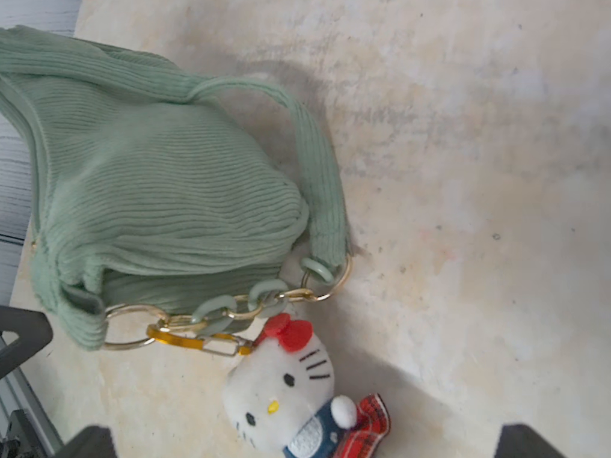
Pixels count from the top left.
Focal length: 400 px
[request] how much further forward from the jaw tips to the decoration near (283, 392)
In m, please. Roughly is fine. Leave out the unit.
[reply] 0.06
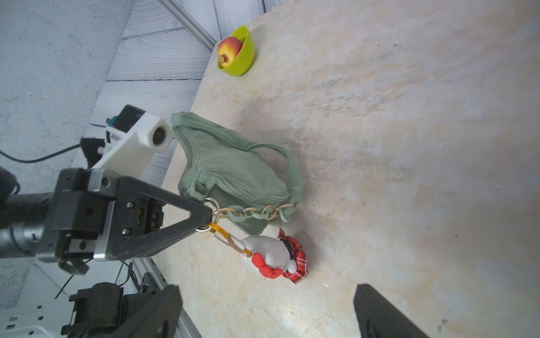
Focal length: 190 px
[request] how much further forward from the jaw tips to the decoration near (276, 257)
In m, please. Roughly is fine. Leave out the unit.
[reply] 0.08
